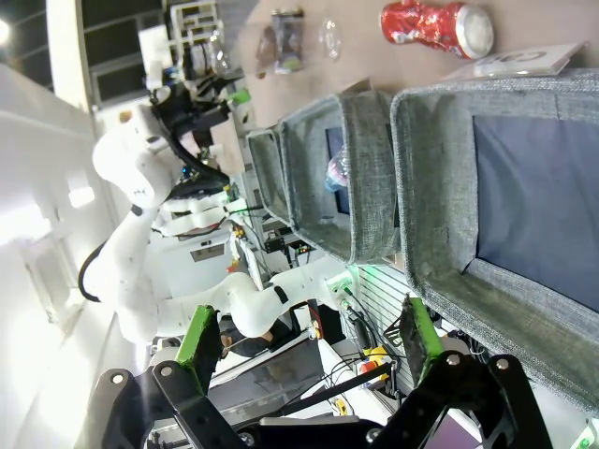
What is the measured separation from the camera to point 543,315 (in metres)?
0.272

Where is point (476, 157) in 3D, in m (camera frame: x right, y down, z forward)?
(0.183, -0.076, 0.315)

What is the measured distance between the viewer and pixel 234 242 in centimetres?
322.4

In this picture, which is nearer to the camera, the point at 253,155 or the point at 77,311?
the point at 253,155

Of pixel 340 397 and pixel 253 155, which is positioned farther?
pixel 340 397

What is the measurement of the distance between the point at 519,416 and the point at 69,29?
610.6 cm

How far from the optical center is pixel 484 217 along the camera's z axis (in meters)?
0.330

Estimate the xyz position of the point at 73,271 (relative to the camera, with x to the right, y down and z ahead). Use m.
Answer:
(-2.222, 0.397, 2.818)

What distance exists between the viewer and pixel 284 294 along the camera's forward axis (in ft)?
3.272

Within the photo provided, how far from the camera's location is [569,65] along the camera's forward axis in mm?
168

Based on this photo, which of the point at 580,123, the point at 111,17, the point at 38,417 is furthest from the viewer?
the point at 111,17

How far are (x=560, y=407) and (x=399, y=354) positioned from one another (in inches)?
22.54

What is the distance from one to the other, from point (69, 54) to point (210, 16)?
2.319 meters

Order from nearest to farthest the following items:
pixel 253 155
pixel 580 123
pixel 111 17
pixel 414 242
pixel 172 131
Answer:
pixel 580 123 < pixel 414 242 < pixel 172 131 < pixel 253 155 < pixel 111 17

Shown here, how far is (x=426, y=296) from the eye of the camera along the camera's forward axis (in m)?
0.354

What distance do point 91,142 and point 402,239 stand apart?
550.4cm

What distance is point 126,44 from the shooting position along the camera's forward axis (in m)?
4.410

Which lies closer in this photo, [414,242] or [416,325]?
[416,325]

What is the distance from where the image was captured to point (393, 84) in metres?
0.413

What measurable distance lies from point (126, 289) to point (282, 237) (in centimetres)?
195.4

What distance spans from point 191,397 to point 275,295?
908mm

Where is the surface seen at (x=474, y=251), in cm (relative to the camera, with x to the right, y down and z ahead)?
(19.9, 2.3, 35.4)

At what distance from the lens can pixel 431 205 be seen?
0.359m
